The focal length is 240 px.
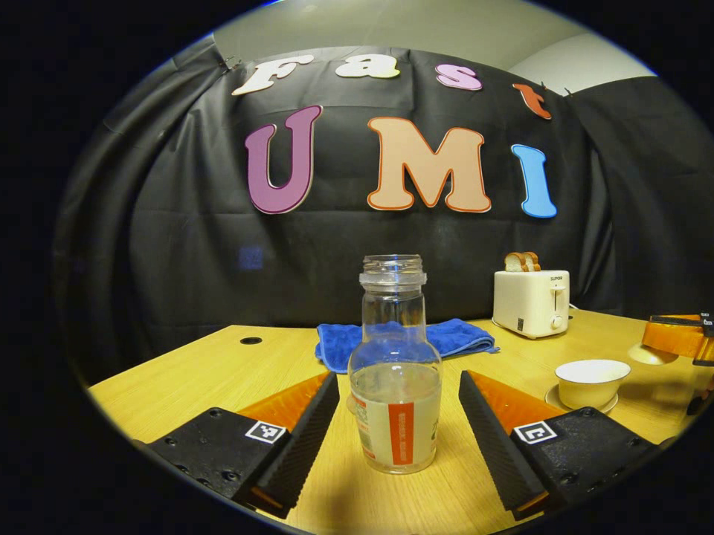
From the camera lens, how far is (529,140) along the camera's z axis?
0.530 meters

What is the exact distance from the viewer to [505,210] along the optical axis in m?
0.552

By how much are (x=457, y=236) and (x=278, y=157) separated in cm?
55.0

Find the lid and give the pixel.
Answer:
(653, 356)

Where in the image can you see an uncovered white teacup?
(591, 380)

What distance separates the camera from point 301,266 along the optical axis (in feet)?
1.953

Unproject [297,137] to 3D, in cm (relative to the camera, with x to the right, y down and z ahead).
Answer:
(-19.0, -41.5, 57.2)

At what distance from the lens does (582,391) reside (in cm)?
10.8

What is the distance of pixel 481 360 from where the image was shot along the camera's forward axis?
33.0 cm

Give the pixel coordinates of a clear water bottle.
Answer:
[394, 386]

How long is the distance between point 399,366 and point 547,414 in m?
0.087

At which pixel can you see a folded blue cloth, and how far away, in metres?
(457,338), 0.385 metres

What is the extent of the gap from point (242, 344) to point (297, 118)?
0.702m

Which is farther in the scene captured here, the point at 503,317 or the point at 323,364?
the point at 503,317

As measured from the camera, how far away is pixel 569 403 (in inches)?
4.74

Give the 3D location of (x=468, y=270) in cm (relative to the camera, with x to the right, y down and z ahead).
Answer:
(28.9, 0.7, 56.8)

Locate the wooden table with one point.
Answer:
[207,365]

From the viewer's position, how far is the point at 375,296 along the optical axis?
0.131 metres

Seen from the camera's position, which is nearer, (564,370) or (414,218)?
(564,370)

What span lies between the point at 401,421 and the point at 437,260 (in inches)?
20.29

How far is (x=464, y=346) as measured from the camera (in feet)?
1.180

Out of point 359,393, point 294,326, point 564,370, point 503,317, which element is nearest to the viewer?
point 359,393
